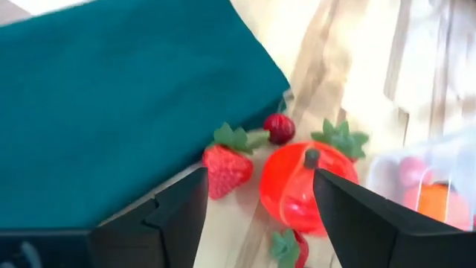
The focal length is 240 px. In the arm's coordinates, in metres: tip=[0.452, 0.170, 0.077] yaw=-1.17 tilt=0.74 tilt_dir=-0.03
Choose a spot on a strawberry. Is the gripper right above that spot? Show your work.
Strawberry: at (225, 170)
Spot straight below the gripper: (236, 186)
Error right in the picture ≈ -0.006 m
Error up in the picture ≈ 0.008 m
Picture right, in the arm's axes = (cos(yaw), sin(yaw)) = (cos(-1.17), sin(-1.17)) = (0.390, -0.921)
Picture up, in the arm's axes = (-sin(yaw), cos(yaw)) = (0.921, 0.390)
Move = error right × picture right + error up × picture up = -0.006 × (0.390, -0.921) + 0.008 × (0.921, 0.390) = (0.005, 0.009) m
Goal = tip + move = (0.452, 0.170) + (0.005, 0.009) = (0.457, 0.179) m
Distance to move = √(0.005² + 0.009²) = 0.010 m
Lined up (within 0.02 m)? 0.010 < 0.02, so yes
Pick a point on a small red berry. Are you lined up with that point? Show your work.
Small red berry: at (280, 127)
Spot straight below the gripper: (236, 186)
Error right in the picture ≈ 0.035 m
Error up in the picture ≈ 0.042 m
Picture right, in the arm's axes = (cos(yaw), sin(yaw)) = (cos(-1.17), sin(-1.17)) = (0.390, -0.921)
Picture up, in the arm's axes = (-sin(yaw), cos(yaw)) = (0.921, 0.390)
Move = error right × picture right + error up × picture up = 0.035 × (0.390, -0.921) + 0.042 × (0.921, 0.390) = (0.052, -0.016) m
Goal = tip + move = (0.452, 0.170) + (0.052, -0.016) = (0.504, 0.154) m
Distance to move = √(0.052² + (-0.016)²) = 0.054 m
Lined up (within 0.02 m)? 0.054 ≥ 0.02, so no
